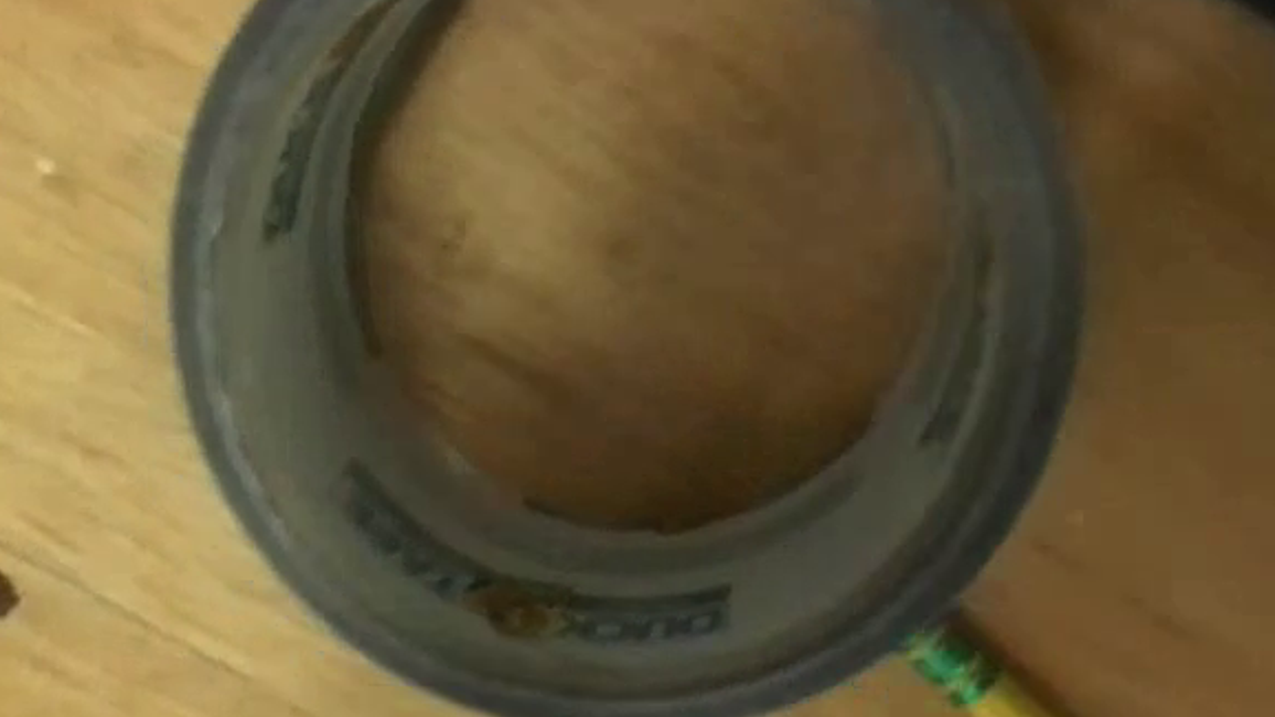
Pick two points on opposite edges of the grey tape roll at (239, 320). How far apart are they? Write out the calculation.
Real size ≈ 8.8 cm
Opposite edges: (170, 277), (1081, 277)
Size in the image = 1081 − 170 = 911 px
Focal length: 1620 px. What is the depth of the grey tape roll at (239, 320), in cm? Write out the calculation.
Depth = focal length × real size / size in the image = 1620 × 8.8 / 911 = 15.6 cm
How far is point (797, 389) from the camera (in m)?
0.207
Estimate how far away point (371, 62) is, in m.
0.185
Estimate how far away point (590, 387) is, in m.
0.212
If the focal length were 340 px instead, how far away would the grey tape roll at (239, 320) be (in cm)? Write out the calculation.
Depth = focal length × real size / size in the image = 340 × 8.8 / 911 = 3.3 cm
